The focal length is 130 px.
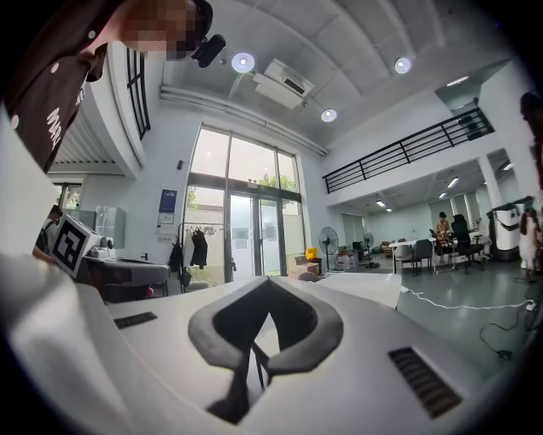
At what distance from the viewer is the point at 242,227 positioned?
3.00 m

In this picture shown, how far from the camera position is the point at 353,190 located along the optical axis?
12.282 ft

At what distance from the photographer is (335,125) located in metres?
4.17

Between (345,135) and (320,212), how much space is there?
317.8cm

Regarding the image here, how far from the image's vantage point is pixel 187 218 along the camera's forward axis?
2.36m

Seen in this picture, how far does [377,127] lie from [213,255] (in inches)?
235.74

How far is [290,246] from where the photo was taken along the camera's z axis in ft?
12.09

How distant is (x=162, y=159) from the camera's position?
200.6 cm

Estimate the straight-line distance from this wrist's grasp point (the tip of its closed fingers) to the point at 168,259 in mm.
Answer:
2594

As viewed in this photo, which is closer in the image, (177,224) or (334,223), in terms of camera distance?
(177,224)

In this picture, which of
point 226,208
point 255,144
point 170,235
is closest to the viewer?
point 170,235

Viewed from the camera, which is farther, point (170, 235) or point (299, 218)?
point (299, 218)

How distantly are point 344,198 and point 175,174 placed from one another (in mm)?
4794

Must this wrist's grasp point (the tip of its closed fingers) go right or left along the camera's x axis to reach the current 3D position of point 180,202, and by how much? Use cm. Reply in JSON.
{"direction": "left", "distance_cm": 174.0}

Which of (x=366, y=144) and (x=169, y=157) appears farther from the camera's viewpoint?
(x=366, y=144)

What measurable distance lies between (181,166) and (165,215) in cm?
104.8

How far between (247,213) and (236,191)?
61.5cm

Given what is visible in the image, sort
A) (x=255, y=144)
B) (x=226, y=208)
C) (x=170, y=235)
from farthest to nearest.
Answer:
(x=255, y=144) > (x=226, y=208) > (x=170, y=235)

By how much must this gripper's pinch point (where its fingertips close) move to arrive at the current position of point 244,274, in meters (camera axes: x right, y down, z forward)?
(-0.635, 1.349, 2.666)

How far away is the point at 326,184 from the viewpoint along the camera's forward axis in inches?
190.49

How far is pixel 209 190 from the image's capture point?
2757mm

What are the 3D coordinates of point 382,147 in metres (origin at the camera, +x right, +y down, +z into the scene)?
(3.386, -2.075, 2.917)

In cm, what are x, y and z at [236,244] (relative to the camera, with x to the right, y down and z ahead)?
(-83.0, 68.1, 283.1)

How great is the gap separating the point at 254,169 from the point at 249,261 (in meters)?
2.52

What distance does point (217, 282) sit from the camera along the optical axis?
2404 mm

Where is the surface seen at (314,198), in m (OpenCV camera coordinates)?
(1.469, -0.572, 4.304)

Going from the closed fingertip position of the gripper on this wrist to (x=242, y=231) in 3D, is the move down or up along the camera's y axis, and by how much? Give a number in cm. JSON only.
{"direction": "down", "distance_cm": 34.8}
